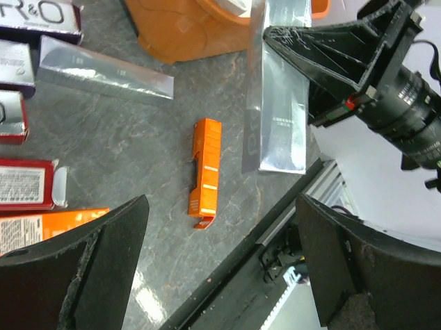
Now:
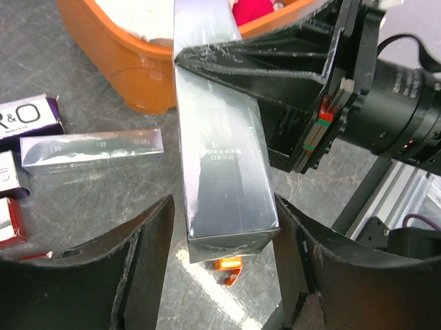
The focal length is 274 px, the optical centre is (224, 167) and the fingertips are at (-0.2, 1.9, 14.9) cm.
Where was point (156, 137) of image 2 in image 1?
[169, 83]
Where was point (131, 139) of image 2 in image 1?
[149, 78]
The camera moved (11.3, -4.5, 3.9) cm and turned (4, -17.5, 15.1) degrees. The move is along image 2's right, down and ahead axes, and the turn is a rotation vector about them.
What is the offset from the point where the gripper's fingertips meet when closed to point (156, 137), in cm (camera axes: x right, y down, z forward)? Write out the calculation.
Match in image 1: (169, 83)
Lens distortion: small
Corrected for the turn = (169, 83) rotated by (-4, 17.5, -15.1) degrees = (236, 111)
Disparity in x = 236 - 156 = 80 px
Pixels from centre = 236 - 224 = 12 px
Depth = (focal length * move right - pixels from centre * move ahead) / disparity = (274 * 11.3 - 12 * 3.9) / 80 = (3096.2 - 46.8) / 80 = 3049.4 / 80 = 38.1 cm
Right of the camera = (x - centre x) * depth / focal length = (156 - 224) * 38.1 / 274 = -9.5 cm
Down from the camera = (y - centre y) * depth / focal length = (137 - 167) * 38.1 / 274 = -4.2 cm
From the fingertips = (right, down, depth) - fingertips = (-9.5, -4.2, 38.1) - (-0.2, 1.9, 14.9) = (-9.3, -6.1, 23.2) cm
Is that point where the fingertips would close? no
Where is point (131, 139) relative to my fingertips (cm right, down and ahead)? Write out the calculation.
Match in image 1: (149, 78)
Lens distortion: small
Corrected for the turn = (149, 78) rotated by (-4, 17.5, -15.1) degrees = (217, 113)
Disparity in x = 217 - 131 = 86 px
Pixels from centre = 217 - 224 = -7 px
Depth = (focal length * move right - pixels from centre * move ahead) / disparity = (274 * 11.3 - (-7) * 3.9) / 86 = (3096.2 - (-27.3)) / 86 = 3123.5 / 86 = 36.3 cm
Right of the camera = (x - centre x) * depth / focal length = (131 - 224) * 36.3 / 274 = -12.3 cm
Down from the camera = (y - centre y) * depth / focal length = (139 - 167) * 36.3 / 274 = -3.7 cm
From the fingertips = (right, down, depth) - fingertips = (-12.3, -3.7, 36.3) - (-0.2, 1.9, 14.9) = (-12.1, -5.6, 21.4) cm
Is that point where the fingertips would close? no
